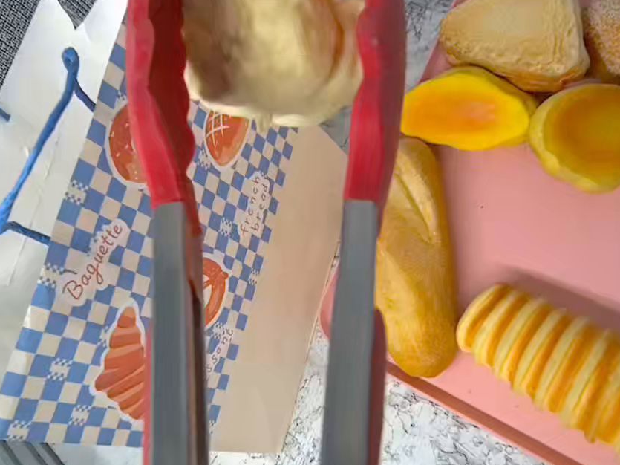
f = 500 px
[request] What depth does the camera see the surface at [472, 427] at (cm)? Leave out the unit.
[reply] 39.1
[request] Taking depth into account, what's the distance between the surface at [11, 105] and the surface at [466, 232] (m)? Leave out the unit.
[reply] 0.383
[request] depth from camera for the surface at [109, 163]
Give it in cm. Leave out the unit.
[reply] 29.2
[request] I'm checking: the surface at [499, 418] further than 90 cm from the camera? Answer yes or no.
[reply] no
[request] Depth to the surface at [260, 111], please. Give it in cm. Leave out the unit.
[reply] 11.9
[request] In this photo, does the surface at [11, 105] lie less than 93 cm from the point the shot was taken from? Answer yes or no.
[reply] yes
